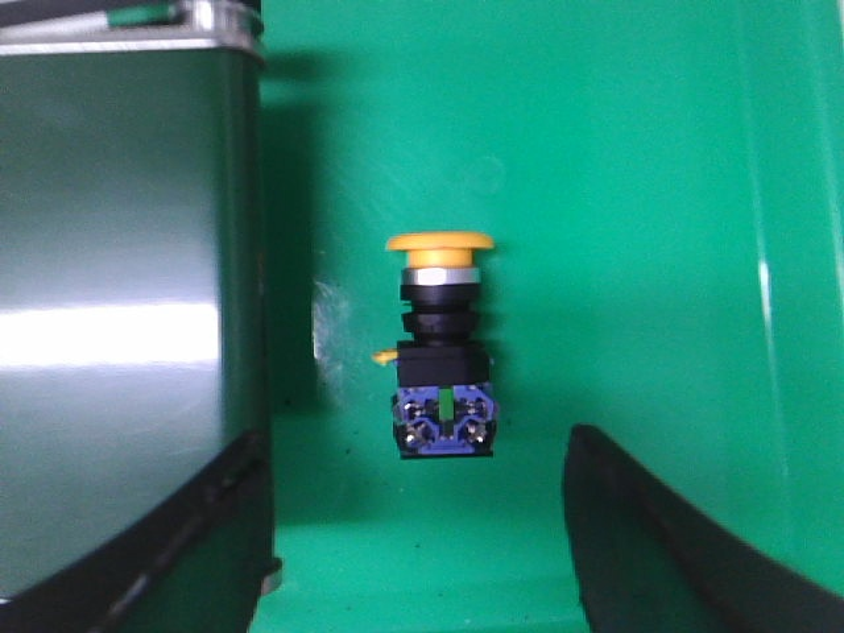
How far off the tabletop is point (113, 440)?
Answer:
2.5 in
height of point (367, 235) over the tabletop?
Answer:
0.0 in
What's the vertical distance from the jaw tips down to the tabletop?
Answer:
5.4 in
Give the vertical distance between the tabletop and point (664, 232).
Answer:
0.0 in
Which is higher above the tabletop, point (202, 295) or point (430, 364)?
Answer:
Point (202, 295)
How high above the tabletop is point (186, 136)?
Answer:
2.4 in
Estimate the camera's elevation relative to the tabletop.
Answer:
10.0 in
